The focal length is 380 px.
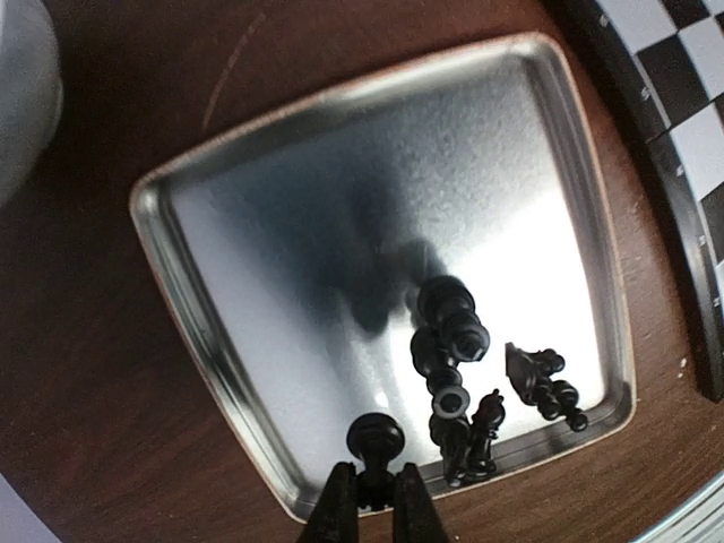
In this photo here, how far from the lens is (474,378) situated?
0.494 feet

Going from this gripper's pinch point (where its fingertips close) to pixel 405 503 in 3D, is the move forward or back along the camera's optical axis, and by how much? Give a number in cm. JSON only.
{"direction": "back", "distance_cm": 2.2}

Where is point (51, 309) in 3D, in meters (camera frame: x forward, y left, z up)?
(0.152, 0.170, -0.014)

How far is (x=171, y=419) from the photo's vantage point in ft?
0.531

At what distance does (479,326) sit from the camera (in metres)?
0.106

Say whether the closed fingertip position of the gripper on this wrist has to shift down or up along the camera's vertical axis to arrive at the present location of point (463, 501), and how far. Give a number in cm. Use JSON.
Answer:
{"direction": "down", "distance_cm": 5.7}

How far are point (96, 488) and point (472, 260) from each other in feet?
0.869

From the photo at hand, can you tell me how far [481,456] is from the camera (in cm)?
14.4

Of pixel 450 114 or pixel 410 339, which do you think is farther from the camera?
pixel 410 339

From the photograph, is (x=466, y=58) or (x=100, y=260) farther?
(x=100, y=260)

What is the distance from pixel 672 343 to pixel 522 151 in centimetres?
12.1

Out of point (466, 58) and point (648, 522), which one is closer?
point (466, 58)

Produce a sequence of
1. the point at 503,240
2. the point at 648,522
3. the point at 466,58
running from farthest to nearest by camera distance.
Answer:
the point at 648,522 > the point at 503,240 > the point at 466,58

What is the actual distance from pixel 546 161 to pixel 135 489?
0.900ft

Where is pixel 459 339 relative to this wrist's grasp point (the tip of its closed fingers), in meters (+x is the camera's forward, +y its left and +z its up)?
(0.012, -0.024, 0.037)

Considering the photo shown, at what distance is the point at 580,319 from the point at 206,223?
0.516ft

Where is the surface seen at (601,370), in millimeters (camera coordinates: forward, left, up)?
(147, -103, -40)

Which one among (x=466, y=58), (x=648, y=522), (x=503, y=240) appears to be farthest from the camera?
(x=648, y=522)

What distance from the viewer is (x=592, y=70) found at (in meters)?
0.116

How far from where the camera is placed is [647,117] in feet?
0.357

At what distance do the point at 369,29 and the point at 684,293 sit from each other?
0.572 feet

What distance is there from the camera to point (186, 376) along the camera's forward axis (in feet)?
0.511

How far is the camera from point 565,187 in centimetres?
13.1

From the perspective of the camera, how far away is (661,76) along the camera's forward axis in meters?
0.104

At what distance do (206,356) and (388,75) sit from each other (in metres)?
0.127

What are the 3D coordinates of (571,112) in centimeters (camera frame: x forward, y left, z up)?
(11.7, -7.3, 6.2)

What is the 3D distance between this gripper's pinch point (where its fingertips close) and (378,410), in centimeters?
6.2
